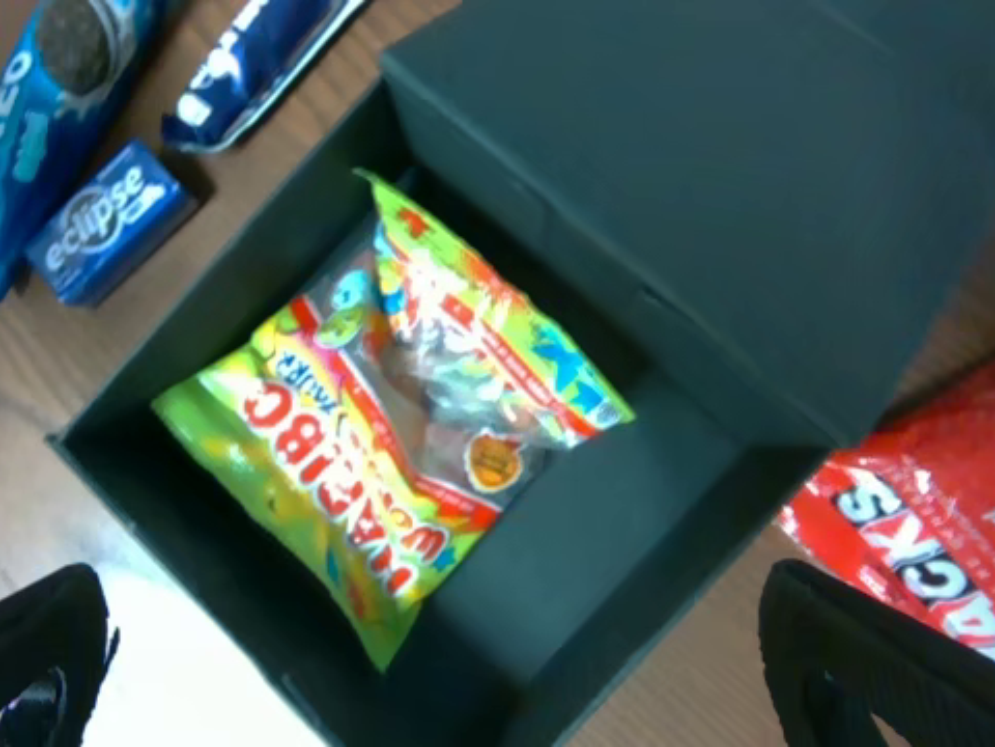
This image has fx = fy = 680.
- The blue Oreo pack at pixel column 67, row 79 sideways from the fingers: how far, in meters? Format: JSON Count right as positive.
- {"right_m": -0.164}
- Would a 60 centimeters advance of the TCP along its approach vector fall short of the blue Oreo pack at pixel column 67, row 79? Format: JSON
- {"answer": false}
